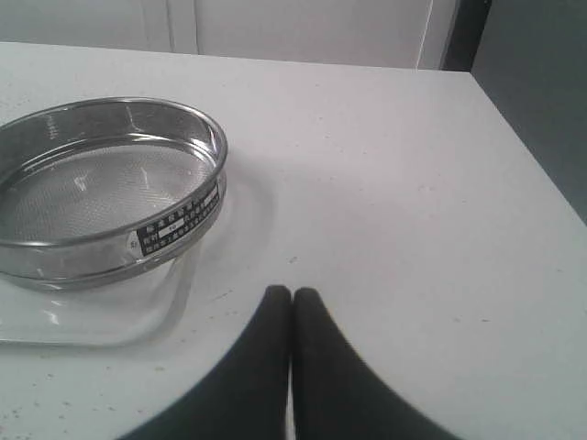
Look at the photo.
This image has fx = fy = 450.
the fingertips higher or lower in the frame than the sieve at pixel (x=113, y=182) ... Lower
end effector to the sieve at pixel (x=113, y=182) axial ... 0.290 m
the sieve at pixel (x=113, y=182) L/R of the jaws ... Left
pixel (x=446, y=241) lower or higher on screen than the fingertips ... Higher
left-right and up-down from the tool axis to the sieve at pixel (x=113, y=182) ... Left: 0.157 m and down: 0.057 m
